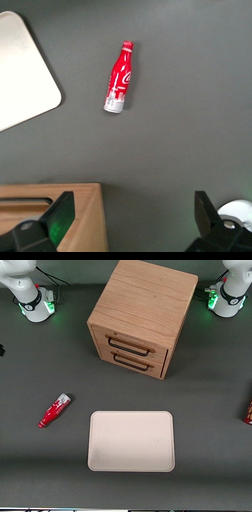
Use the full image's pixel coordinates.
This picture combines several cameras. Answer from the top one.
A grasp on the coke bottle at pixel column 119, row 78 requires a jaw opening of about 0.05 m.
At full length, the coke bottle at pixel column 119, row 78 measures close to 0.19 m.
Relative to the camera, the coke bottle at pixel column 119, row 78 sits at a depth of 0.52 m.
